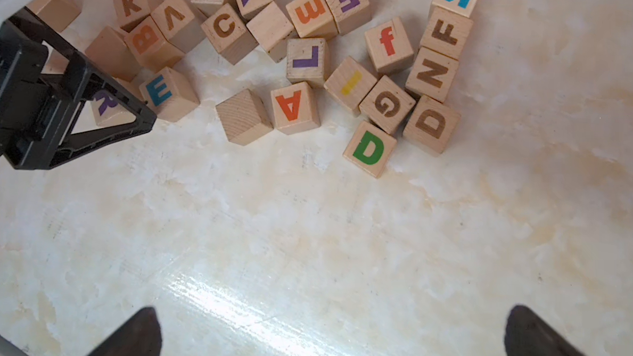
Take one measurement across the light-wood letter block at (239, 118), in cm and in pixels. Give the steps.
True span ≈ 3.4 cm
Opposite edges: (223, 126), (264, 108)
Apparent span = sqrt((264 - 223)^2 + (126 - 108)^2) = 45 px
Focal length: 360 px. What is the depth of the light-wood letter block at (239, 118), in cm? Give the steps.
Distance from the camera = focal length * true span / apparent span = 360 * 3.4 / 45 = 27.2 cm
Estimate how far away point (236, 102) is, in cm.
27.6
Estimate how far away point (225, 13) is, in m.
0.290
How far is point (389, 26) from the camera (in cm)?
26.5
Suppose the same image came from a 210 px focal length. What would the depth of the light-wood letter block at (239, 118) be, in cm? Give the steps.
Distance from the camera = focal length * true span / apparent span = 210 * 3.4 / 45 = 15.9 cm
